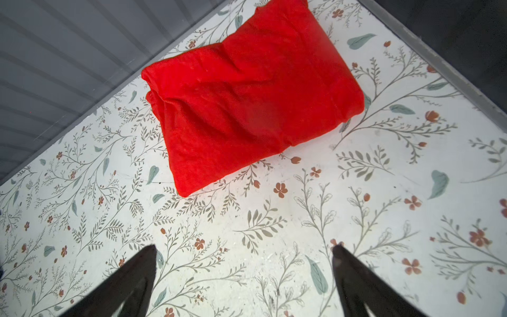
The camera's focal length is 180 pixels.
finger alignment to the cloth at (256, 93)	2cm to the right / 5cm up.
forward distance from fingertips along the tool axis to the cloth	18cm.
